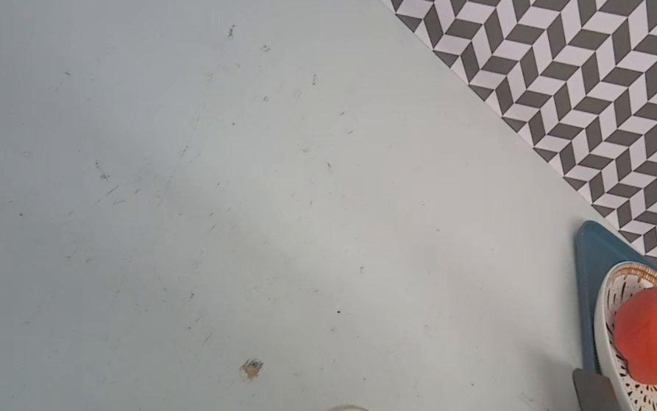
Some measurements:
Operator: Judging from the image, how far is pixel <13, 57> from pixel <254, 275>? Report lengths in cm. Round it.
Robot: Around 16 centimetres, point to point.
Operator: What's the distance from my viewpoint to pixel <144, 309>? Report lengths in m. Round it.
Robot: 0.26 metres, roughly.
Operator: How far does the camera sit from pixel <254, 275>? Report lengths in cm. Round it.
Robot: Approximately 30 centimetres.
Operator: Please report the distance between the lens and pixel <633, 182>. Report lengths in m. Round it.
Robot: 0.53 metres from the camera.
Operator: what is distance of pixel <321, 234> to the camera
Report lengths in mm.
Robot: 338 millimetres or so.
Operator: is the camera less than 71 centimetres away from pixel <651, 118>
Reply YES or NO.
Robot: YES.
